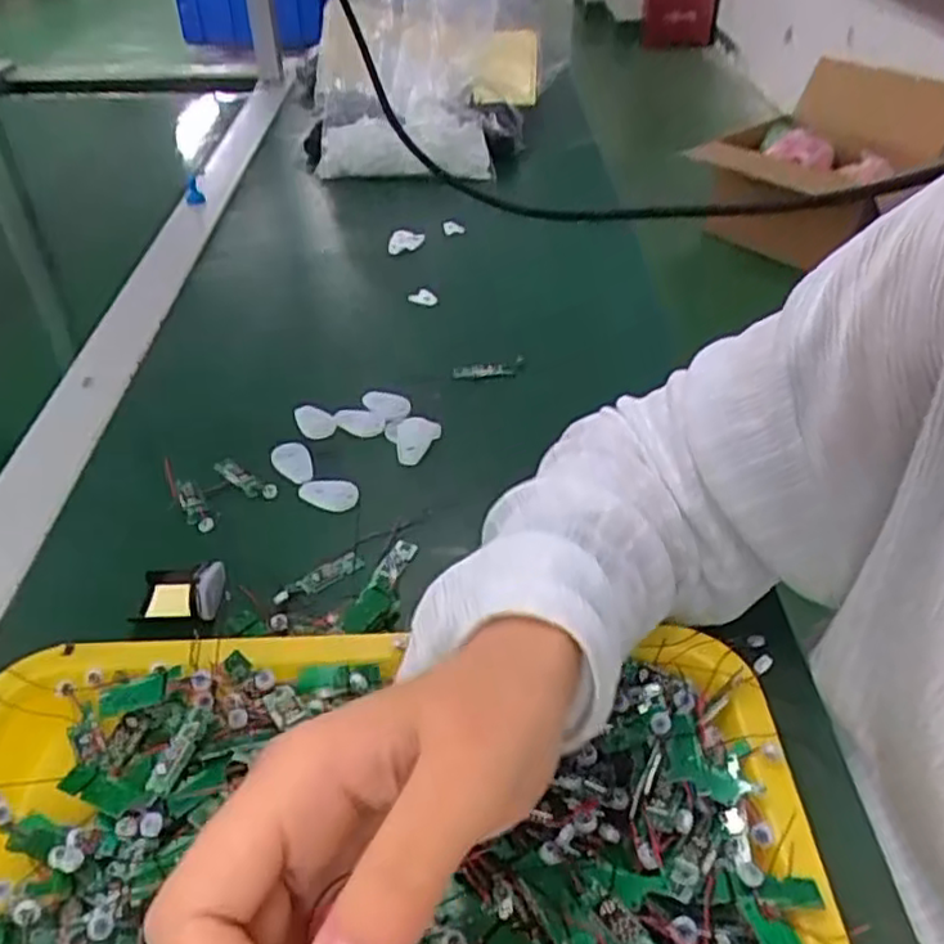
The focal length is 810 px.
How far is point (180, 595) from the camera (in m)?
0.41
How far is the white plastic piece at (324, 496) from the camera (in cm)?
47.9
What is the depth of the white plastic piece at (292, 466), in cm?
50.0
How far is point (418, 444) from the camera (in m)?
0.52
